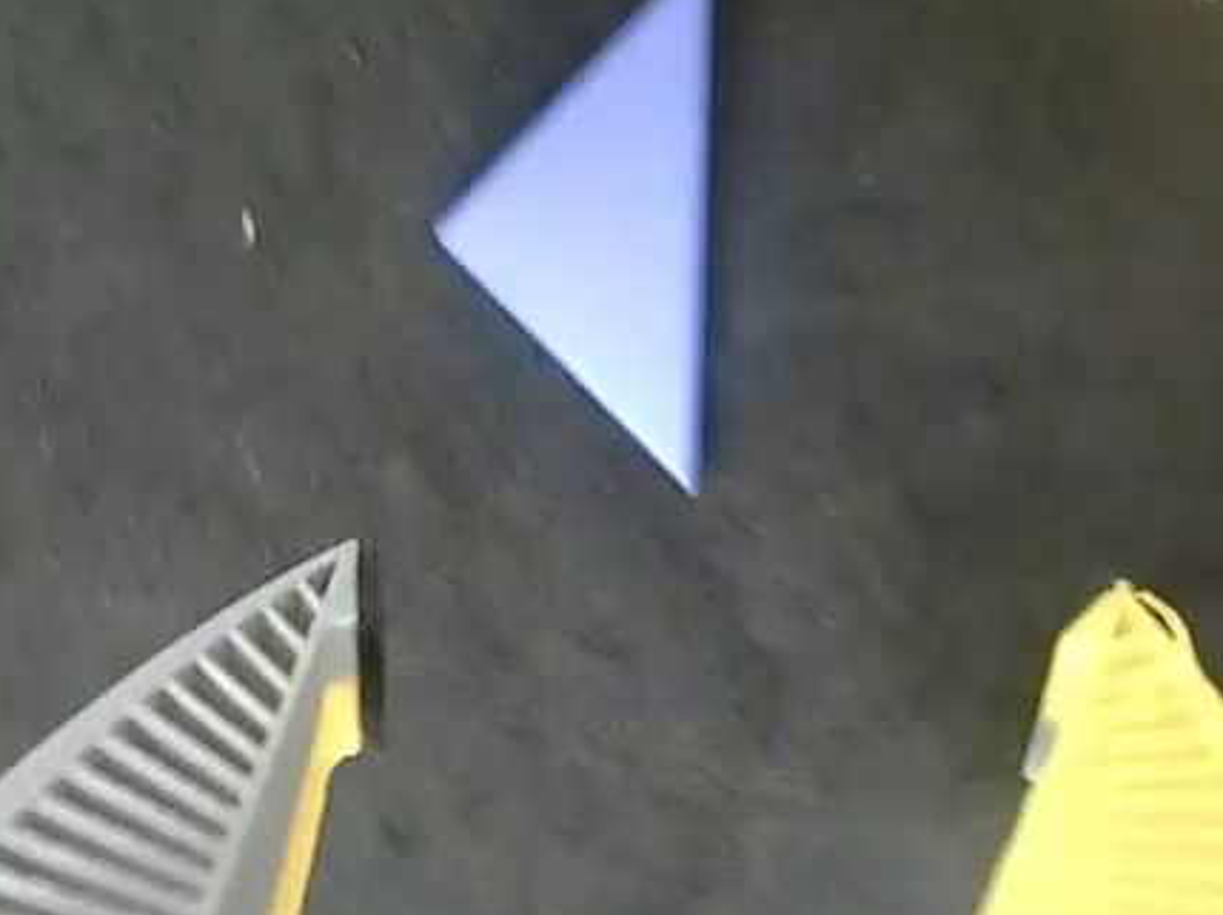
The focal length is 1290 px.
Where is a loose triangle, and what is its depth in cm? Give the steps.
Position in the image: (614, 257)
Edges: (440, 217), (708, 224)
Size in pixels = √((708 − 440)² + (224 − 217)²) = 268 px
Real size ≈ 3.4 cm
Distance from the camera = focal length × real size ÷ size in pixels = 1290 × 3.4 ÷ 268 = 16.4 cm
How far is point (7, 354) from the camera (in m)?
0.189
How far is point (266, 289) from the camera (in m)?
0.177
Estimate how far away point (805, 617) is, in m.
0.178
